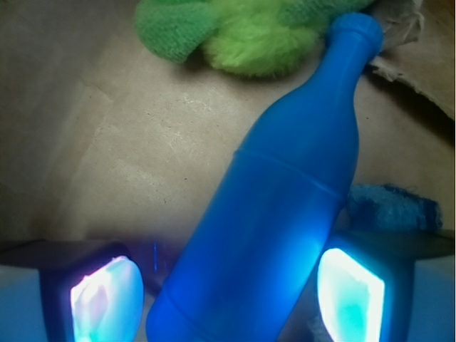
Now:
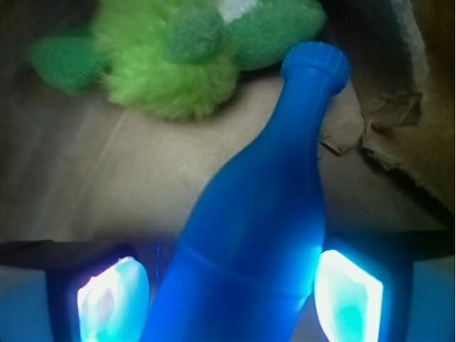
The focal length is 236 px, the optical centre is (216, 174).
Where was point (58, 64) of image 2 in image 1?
moved
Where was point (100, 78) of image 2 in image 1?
moved
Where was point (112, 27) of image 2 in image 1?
out of view
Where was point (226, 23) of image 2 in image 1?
out of view
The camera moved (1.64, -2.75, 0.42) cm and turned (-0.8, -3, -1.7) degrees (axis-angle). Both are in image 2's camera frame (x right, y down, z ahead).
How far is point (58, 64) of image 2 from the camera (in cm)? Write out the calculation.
In image 1: it moved, so can't triangulate
Depth by eye ~ 5.9 cm
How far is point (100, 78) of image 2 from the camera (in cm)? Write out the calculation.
In image 1: it moved, so can't triangulate
Depth by eye ~ 6.2 cm
